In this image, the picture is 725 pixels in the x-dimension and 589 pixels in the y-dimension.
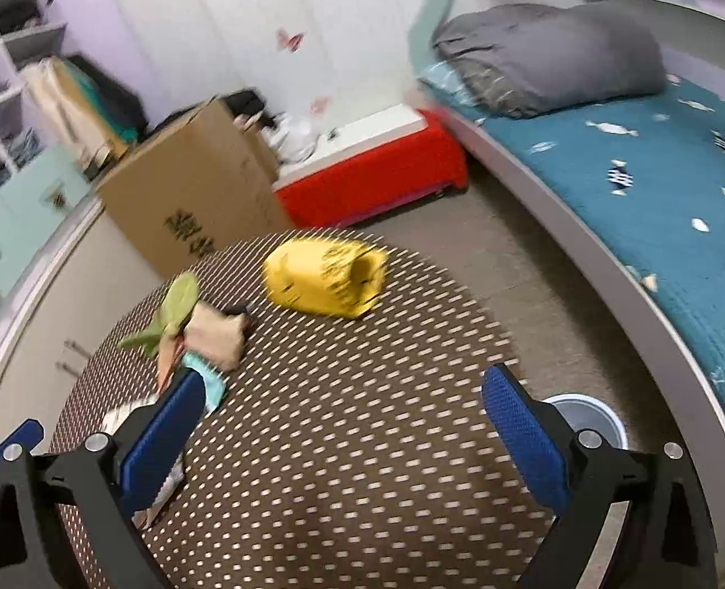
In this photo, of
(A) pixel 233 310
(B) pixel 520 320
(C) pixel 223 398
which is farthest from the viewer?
(B) pixel 520 320

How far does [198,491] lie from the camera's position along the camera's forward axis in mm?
214

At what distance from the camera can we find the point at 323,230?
381mm

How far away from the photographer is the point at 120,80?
1.034 m

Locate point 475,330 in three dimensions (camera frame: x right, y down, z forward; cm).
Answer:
(7.9, 2.6, 23.2)

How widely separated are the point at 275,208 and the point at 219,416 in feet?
3.550

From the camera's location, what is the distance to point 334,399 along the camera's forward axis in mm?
237

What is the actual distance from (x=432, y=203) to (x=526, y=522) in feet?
4.864

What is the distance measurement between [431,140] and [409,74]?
427 millimetres

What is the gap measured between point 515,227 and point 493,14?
3.125 feet

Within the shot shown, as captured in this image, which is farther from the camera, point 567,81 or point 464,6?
point 464,6

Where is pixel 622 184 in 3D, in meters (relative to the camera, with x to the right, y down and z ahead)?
(0.624, -0.247, 0.620)

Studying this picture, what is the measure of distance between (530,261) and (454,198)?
0.523 meters

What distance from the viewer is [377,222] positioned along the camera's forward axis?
5.106 ft

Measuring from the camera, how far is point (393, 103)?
147.0cm

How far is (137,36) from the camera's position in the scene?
97.4cm

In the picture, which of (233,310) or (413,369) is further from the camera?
(233,310)

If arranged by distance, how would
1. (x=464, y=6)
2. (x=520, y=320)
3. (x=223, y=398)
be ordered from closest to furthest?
(x=223, y=398)
(x=520, y=320)
(x=464, y=6)

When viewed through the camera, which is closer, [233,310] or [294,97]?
[233,310]

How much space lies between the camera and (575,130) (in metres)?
0.810

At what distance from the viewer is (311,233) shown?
1.259ft

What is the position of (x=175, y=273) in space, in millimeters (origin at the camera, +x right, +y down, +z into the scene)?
(-668, -68, 1106)

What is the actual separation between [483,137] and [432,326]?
100.1 centimetres
